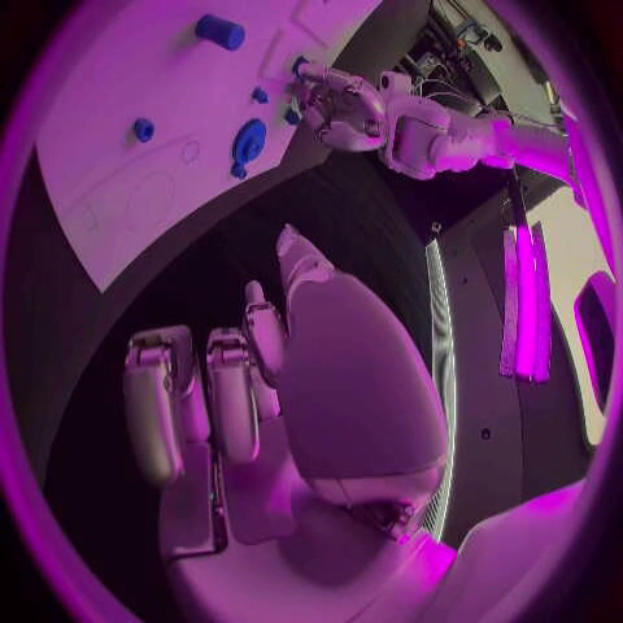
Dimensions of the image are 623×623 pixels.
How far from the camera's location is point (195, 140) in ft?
0.445

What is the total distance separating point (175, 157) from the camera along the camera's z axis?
12.8 centimetres

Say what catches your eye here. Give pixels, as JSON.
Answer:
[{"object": "board", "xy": [118, 195]}]

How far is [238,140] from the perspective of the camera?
189 mm
